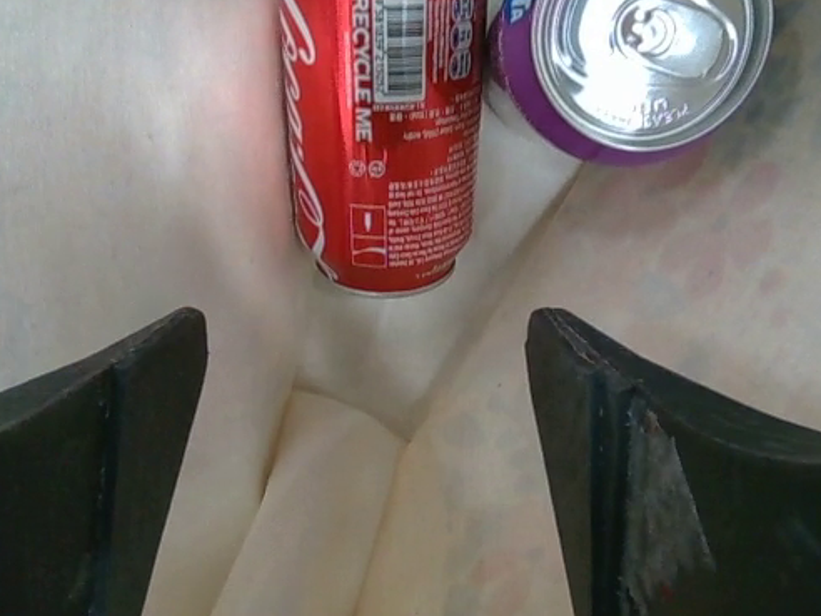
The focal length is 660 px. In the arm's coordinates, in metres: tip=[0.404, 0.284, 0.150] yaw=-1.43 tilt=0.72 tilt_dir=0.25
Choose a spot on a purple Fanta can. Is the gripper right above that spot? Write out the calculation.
Purple Fanta can: pixel (633, 25)
Where the gripper would land: (393, 261)
Error right in the picture ~ 0.059 m
Error up in the picture ~ 0.067 m
Picture right, in the arm's axes = (cos(yaw), sin(yaw)) = (cos(-1.43), sin(-1.43)) = (0.140, -0.990)
Picture up, in the arm's axes = (-sin(yaw), cos(yaw)) = (0.990, 0.140)
Move = error right * picture right + error up * picture up = 0.059 * (0.140, -0.990) + 0.067 * (0.990, 0.140) = (0.075, -0.049) m
Goal = tip + move = (0.404, 0.284) + (0.075, -0.049) = (0.479, 0.235) m
Length of the move = sqrt(0.075**2 + (-0.049)**2) = 0.090 m
Lined up (within 0.02 m)? 0.090 >= 0.02, so no
